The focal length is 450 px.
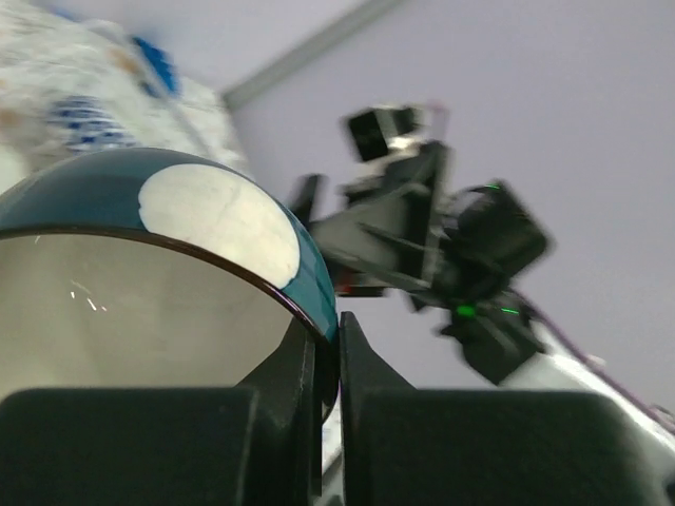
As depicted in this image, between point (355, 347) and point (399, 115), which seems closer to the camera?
point (355, 347)

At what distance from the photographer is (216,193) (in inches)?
4.34

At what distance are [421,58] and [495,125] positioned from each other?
182 millimetres

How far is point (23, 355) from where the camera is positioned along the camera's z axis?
0.139m

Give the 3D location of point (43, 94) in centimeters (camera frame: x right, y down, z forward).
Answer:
(-32.8, -17.7, 50.3)

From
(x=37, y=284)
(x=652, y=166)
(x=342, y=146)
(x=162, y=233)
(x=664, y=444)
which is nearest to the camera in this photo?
(x=162, y=233)

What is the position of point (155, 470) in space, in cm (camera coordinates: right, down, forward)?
(-1.2, 1.5, 3.1)

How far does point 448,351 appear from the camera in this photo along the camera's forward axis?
0.834 m

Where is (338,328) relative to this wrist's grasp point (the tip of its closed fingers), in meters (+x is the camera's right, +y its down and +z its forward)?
(0.003, 0.000, -0.028)

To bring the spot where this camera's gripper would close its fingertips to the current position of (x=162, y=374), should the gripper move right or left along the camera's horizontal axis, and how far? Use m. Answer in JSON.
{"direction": "left", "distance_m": 0.060}

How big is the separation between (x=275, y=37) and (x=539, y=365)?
0.719 meters

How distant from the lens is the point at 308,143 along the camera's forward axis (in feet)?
2.962

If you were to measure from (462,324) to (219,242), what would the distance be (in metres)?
0.312

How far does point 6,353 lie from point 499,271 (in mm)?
305

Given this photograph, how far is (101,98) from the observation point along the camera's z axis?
585 millimetres

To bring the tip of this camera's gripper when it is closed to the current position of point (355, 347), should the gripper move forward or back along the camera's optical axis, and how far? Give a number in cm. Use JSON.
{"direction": "back", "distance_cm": 4.3}

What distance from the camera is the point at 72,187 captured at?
0.330 ft

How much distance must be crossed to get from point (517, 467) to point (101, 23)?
770 mm

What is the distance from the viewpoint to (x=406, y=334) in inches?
33.78

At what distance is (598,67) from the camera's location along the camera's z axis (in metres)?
0.720

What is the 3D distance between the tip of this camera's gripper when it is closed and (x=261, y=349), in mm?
27

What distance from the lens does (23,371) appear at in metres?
0.139

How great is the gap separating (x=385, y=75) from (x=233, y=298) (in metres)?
0.779

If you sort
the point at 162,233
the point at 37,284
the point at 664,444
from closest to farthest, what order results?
1. the point at 162,233
2. the point at 37,284
3. the point at 664,444

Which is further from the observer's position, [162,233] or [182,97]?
[182,97]

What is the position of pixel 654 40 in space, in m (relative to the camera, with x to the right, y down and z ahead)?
(0.486, -0.326, 0.691)

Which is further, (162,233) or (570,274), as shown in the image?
(570,274)
